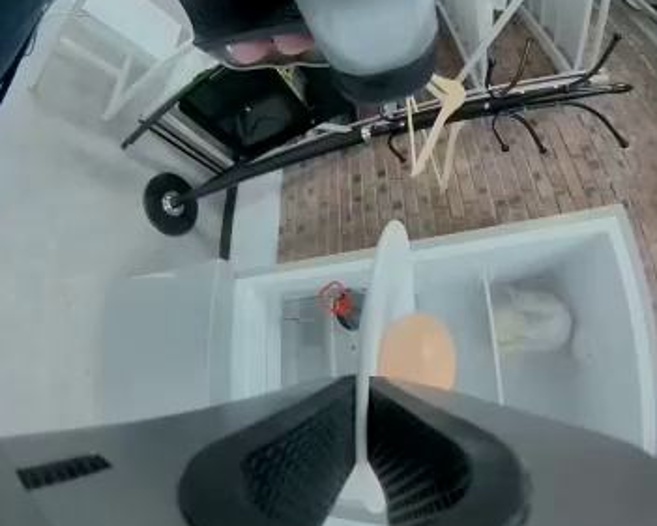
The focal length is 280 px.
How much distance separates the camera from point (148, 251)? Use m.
1.229
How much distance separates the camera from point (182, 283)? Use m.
0.720
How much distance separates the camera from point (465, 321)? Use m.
0.812
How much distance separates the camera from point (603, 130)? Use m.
0.752
